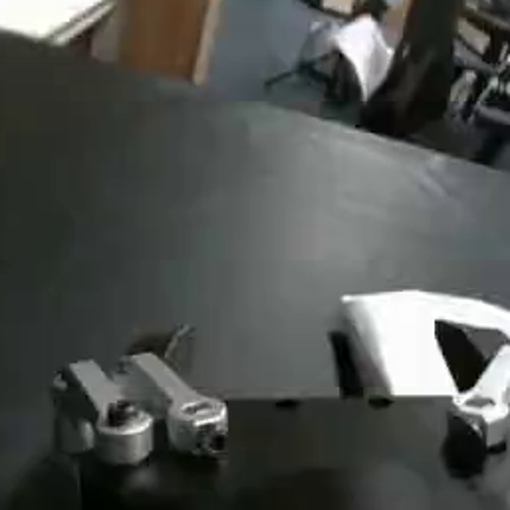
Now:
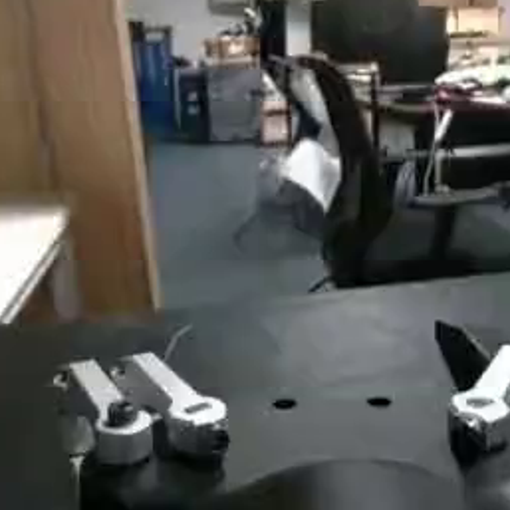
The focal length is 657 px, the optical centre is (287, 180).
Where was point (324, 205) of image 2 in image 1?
[366, 87]
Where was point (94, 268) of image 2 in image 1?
[136, 46]
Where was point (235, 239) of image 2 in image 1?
[261, 87]
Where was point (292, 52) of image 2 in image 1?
out of view
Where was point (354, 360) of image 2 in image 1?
[437, 218]
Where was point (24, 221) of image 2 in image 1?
out of view
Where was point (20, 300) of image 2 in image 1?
[67, 34]
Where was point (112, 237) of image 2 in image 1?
[167, 19]
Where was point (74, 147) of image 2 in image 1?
out of view
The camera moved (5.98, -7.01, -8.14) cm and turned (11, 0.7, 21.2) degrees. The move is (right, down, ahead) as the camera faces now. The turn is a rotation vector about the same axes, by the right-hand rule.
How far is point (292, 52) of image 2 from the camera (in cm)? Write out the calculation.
In image 1: out of view, so can't triangulate
Estimated depth ≈ 333.3 cm
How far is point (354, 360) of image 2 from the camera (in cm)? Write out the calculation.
In image 1: (437, 218)
Lens distortion: small
Corrected for the turn = (437, 218) rotated by (-11, -0.7, -21.2) degrees = (459, 287)
Disparity in x = 459 - 354 = 105 px
Pixels from centre = 459 - 287 = 172 px
Depth = (focal length × move right - pixels from centre × move ahead) / disparity = (657 × 5.98 - 172 × (-8.14)) / 105 = (3928.86 - (-1400.08)) / 105 = 5328.94 / 105 = 50.8 cm
